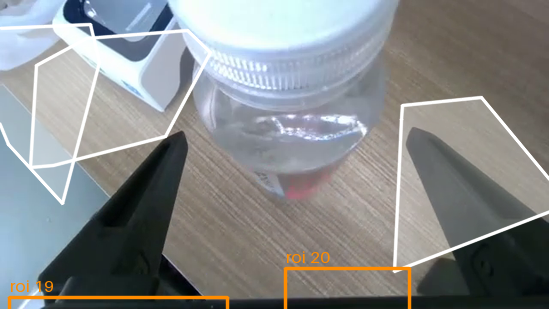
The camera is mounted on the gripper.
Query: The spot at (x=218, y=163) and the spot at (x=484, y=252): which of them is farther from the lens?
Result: The spot at (x=218, y=163).
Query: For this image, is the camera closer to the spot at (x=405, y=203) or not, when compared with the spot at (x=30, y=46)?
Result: Yes.
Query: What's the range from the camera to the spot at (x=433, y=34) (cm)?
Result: 25.8 cm.
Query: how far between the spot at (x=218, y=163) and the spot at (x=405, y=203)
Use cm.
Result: 15.6 cm.
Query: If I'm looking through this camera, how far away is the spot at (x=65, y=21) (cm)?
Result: 21.5 cm.
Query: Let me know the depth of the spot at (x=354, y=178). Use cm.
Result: 23.0 cm.
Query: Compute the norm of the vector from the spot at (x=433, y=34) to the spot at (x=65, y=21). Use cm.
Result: 31.1 cm.
